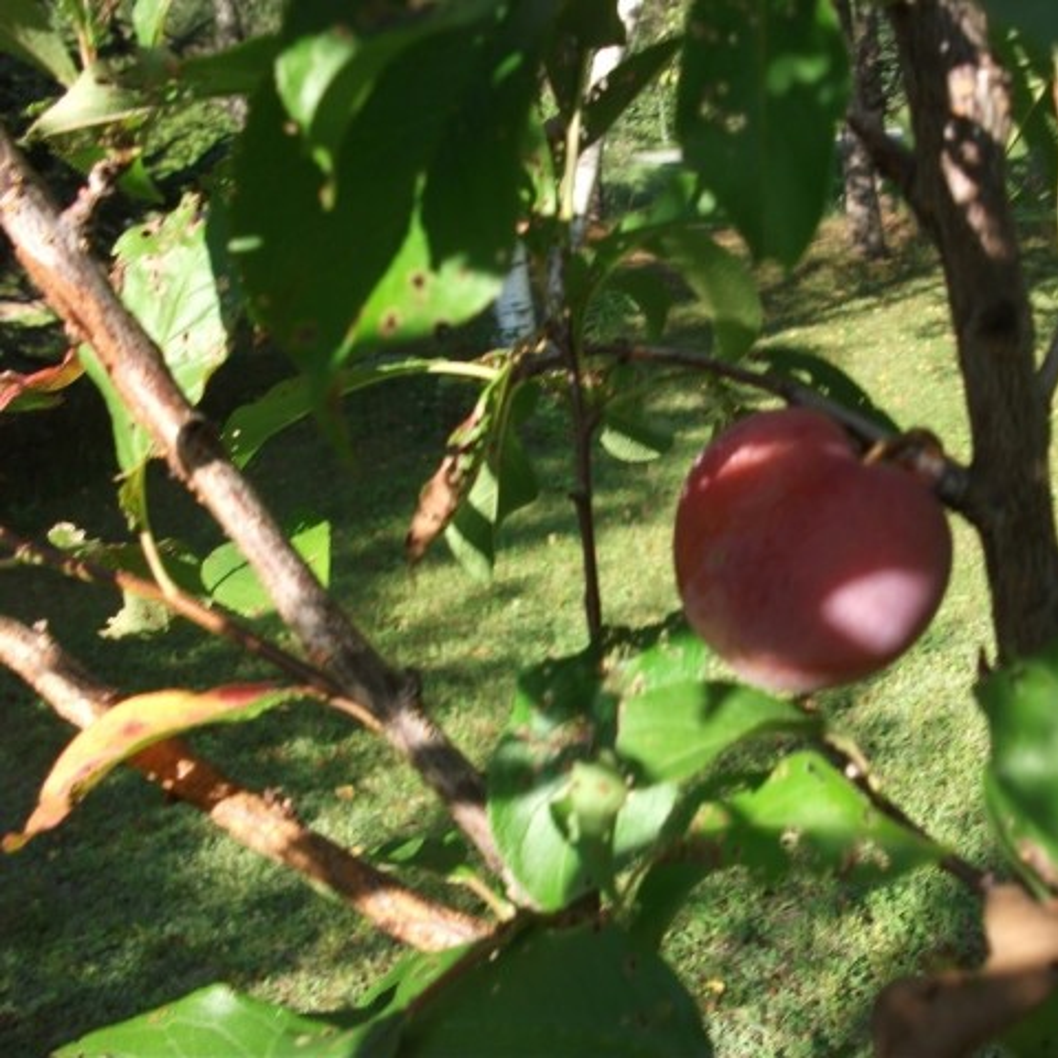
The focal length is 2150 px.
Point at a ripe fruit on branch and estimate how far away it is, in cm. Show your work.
Position in the image: (805, 554)
Opposite edges: (702, 452), (904, 649)
Apparent size = √((904 − 702)² + (649 − 452)²) = 282 px
Physical size ≈ 5.0 cm
Depth = focal length × physical size ÷ apparent size = 2150 × 5.0 ÷ 282 = 38.1 cm
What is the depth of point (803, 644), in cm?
37.9
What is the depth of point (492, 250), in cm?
31.8
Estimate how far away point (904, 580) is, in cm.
37.2
